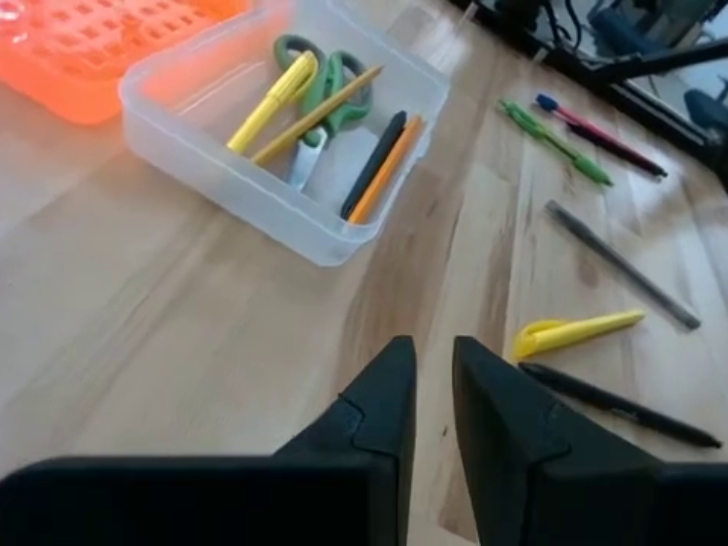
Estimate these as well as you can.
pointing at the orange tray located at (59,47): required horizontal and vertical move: Left by 18.6 cm / up by 8.2 cm.
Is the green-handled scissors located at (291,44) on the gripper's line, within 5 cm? No.
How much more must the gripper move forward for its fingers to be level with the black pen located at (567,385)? 13.9 cm.
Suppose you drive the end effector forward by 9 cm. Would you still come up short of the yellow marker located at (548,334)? Yes.
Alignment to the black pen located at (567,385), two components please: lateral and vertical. Right by 8.5 cm / down by 9.4 cm.
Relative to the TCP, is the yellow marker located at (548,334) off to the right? Yes.
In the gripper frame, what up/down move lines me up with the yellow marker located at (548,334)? Down by 7.3 cm.
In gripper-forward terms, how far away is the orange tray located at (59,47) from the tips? 18.3 cm.
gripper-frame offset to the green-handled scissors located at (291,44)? Left by 8.4 cm / up by 9.2 cm / forward by 28.7 cm.
